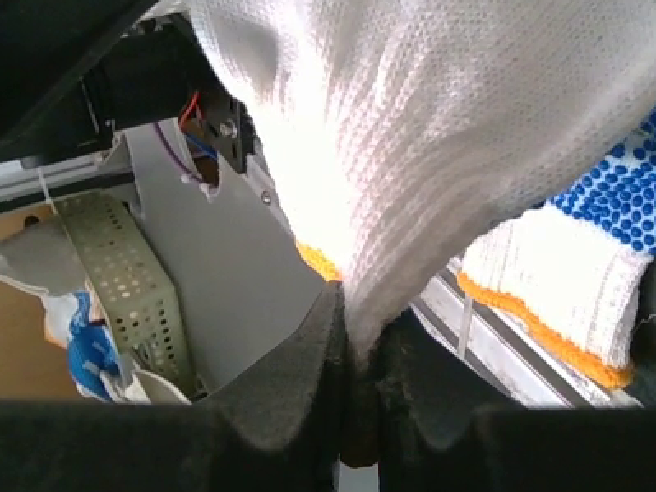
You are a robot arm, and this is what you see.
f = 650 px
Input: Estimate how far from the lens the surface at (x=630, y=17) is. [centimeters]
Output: 10.4 centimeters
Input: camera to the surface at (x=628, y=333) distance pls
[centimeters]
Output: 19.1 centimeters
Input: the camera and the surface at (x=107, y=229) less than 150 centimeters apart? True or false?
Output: True
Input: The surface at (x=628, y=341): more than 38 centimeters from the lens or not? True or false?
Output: False
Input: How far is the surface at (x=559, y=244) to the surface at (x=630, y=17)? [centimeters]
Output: 10.2 centimeters
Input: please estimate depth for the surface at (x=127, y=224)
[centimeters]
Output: 85.9 centimeters
